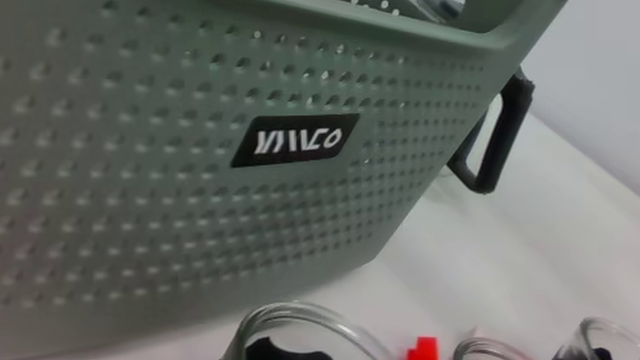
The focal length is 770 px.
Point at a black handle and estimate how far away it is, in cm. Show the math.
Position in the image: (517, 93)
Edge pixels: (464, 184), (533, 88)
Span in the image = sqrt((533 - 464)^2 + (184 - 88)^2) = 118 px
Real span: about 8.6 cm
Distance from the camera = focal length * real span / span in the image = 770 * 8.6 / 118 = 56.1 cm
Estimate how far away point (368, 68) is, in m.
0.272
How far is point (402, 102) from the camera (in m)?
0.308
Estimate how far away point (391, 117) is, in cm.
30.9
